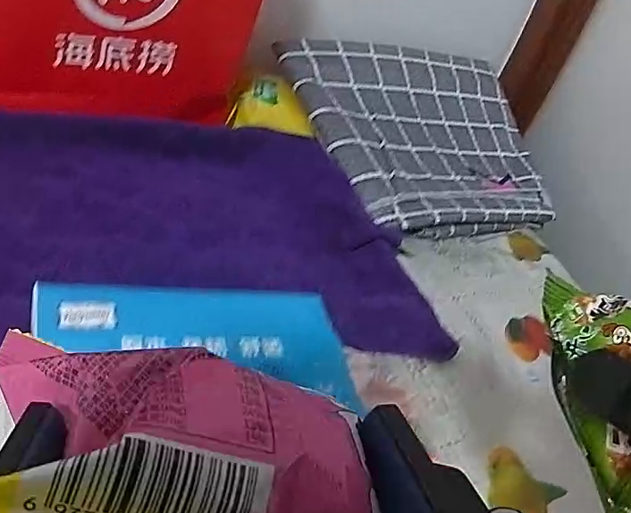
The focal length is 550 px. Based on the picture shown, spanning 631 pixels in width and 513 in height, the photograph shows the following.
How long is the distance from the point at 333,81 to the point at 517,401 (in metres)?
0.347

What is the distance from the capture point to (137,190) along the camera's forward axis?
1.315ft

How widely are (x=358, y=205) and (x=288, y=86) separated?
165mm

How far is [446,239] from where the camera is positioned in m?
0.533

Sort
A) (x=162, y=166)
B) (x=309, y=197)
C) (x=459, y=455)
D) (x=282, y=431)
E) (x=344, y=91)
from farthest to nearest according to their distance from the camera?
(x=344, y=91)
(x=309, y=197)
(x=162, y=166)
(x=459, y=455)
(x=282, y=431)

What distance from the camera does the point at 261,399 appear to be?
0.297 ft

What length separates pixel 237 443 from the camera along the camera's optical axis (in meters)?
0.080

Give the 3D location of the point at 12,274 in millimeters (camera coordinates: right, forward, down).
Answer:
(-182, 296, 11)

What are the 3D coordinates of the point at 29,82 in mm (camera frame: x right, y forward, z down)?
(-214, 367, -137)

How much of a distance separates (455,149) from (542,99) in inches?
9.51

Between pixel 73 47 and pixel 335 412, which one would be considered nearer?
pixel 335 412

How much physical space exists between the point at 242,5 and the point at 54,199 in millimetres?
209

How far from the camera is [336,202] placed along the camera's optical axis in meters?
0.451

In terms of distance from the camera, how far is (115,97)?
409mm

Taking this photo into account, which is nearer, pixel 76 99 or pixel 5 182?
pixel 5 182

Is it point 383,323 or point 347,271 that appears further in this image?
point 347,271

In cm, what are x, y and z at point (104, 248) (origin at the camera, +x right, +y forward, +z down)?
(-13.9, 34.5, -0.6)

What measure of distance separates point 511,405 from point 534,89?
1.688ft

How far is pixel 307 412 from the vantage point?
0.096m

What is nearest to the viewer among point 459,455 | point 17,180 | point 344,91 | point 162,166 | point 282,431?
point 282,431

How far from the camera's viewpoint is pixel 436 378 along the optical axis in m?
0.379

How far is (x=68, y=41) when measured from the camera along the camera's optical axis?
0.359 meters

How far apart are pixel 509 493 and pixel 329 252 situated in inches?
8.90
